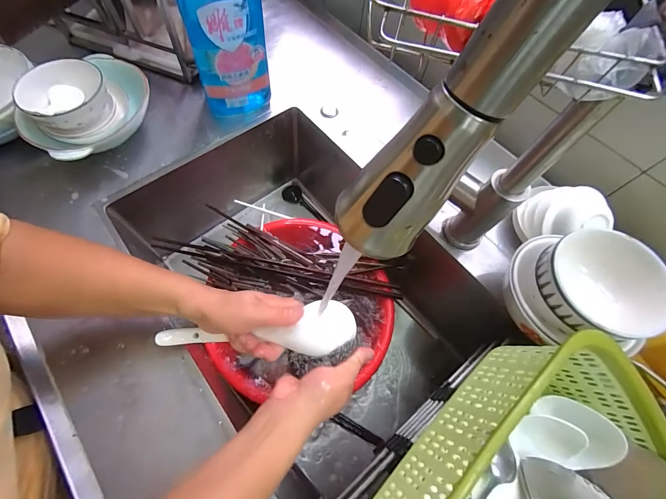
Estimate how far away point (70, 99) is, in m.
0.441
